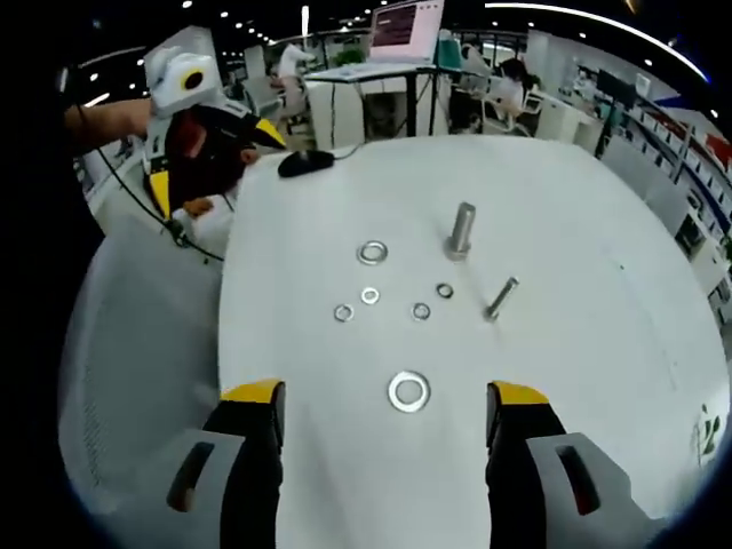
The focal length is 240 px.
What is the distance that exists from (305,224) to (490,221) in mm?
252

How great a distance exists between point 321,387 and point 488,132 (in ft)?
7.209

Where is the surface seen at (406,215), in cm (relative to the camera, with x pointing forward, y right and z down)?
(31.2, 4.3, -8.6)

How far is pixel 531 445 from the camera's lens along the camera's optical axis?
0.174 feet

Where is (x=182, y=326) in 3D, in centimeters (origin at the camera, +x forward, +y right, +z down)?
(19.5, -20.2, 4.9)

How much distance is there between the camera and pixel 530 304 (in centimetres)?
22.4

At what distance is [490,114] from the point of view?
1.482 meters

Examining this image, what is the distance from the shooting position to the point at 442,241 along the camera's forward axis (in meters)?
0.281

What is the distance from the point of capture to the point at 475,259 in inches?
10.36

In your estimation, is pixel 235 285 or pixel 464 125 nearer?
pixel 235 285

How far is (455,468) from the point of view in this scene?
141 mm

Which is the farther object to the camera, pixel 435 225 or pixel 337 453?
pixel 435 225

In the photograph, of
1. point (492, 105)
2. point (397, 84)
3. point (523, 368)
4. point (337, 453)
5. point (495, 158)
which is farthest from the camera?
point (492, 105)

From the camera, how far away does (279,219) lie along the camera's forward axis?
0.323 m

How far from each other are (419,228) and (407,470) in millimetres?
263

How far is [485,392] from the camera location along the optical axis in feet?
0.580

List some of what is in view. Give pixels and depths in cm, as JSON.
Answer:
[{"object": "small bolt", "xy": [500, 297], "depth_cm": 19.3}, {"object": "large bolt", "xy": [460, 229], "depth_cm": 23.4}, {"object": "large washer", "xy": [408, 390], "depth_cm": 18.4}]

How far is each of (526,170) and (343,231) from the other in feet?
1.356
